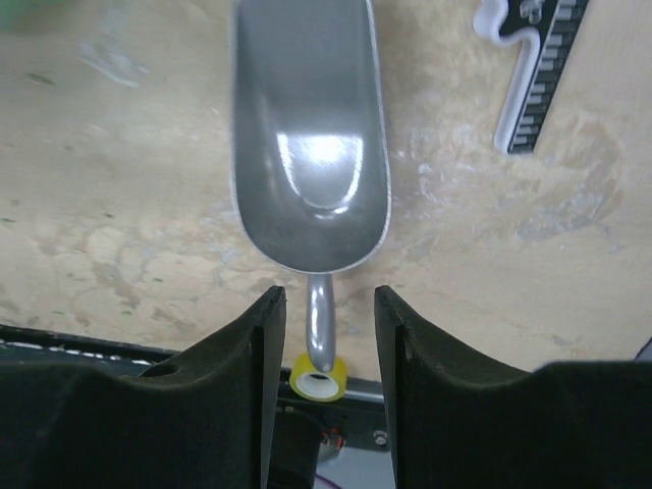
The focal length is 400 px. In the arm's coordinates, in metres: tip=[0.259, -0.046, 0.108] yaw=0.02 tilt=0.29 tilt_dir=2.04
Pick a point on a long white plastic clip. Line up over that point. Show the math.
Long white plastic clip: pixel (546, 24)
Spot straight below the gripper: (353, 172)
Offset right in the picture ≈ 0.082 m
Offset up in the picture ≈ 0.077 m
Picture right, in the arm's axes = (cos(yaw), sin(yaw)) = (cos(0.02), sin(0.02)) = (1.000, 0.020)
Picture up, in the arm's axes = (-sin(yaw), cos(yaw)) = (-0.020, 1.000)
Move = offset right × picture right + offset up × picture up = 0.082 × (1.000, 0.020) + 0.077 × (-0.020, 1.000) = (0.080, 0.079) m
Goal = tip + move = (0.259, -0.046) + (0.080, 0.079) = (0.339, 0.033) m
Distance to move = √(0.080² + 0.079²) = 0.112 m
Lined up already (within 0.02 m)? 0.112 ≥ 0.02, so no
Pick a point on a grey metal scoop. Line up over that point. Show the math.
Grey metal scoop: pixel (311, 182)
Spot straight below the gripper: (353, 172)
Offset right in the picture ≈ -0.025 m
Offset up in the picture ≈ -0.008 m
Picture right, in the arm's axes = (cos(yaw), sin(yaw)) = (cos(0.02), sin(0.02)) = (1.000, 0.020)
Picture up, in the arm's axes = (-sin(yaw), cos(yaw)) = (-0.020, 1.000)
Move = offset right × picture right + offset up × picture up = -0.025 × (1.000, 0.020) + (-0.008) × (-0.020, 1.000) = (-0.025, -0.009) m
Goal = tip + move = (0.259, -0.046) + (-0.025, -0.009) = (0.234, -0.055) m
Distance to move = √((-0.025)² + (-0.009)²) = 0.027 m
Lined up already (within 0.02 m)? 0.027 ≥ 0.02, so no
